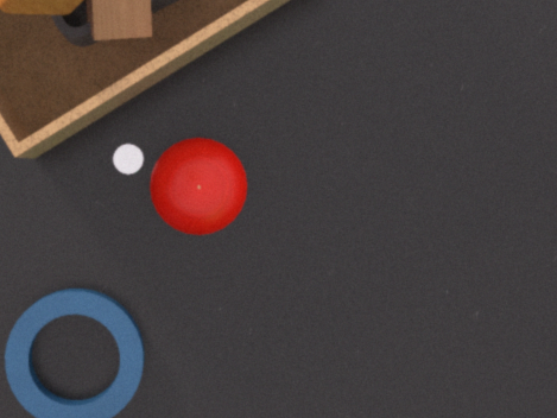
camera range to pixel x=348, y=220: 108.5 centimetres
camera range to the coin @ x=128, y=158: 106.8 centimetres
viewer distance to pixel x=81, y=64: 106.2 centimetres
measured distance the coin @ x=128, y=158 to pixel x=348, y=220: 19.4 centimetres
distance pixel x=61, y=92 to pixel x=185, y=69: 10.7 centimetres
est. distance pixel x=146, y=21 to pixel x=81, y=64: 12.7 centimetres
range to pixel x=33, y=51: 105.9 centimetres
